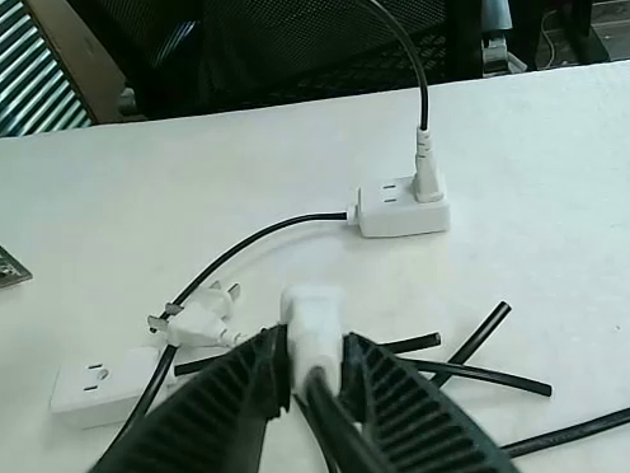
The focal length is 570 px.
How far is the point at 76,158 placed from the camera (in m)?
0.44

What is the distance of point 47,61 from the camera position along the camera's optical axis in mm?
1141

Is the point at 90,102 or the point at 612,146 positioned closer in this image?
the point at 612,146

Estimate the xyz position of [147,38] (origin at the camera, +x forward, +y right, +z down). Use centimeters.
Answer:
(78.7, -22.1, -26.1)

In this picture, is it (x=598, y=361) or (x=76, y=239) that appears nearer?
(x=598, y=361)

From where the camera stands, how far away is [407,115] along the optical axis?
0.39 m

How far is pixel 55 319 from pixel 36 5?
954 millimetres

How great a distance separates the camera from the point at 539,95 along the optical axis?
0.37 m

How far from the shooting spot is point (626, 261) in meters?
0.27

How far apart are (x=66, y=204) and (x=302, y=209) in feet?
0.56

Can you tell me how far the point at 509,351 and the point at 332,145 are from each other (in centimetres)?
19.3

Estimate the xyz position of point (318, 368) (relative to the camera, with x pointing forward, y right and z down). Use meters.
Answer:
(0.118, 0.001, 0.027)

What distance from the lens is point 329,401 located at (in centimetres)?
10.4

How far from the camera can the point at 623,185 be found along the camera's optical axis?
0.30 meters

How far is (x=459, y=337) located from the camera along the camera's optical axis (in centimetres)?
25.5

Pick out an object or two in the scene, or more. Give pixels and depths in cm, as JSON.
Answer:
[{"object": "white table", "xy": [581, 187], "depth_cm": 30.7}, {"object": "white outlet block", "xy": [403, 212], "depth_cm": 29.4}]

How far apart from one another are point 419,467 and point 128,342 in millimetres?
240

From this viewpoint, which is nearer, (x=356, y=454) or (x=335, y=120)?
(x=356, y=454)
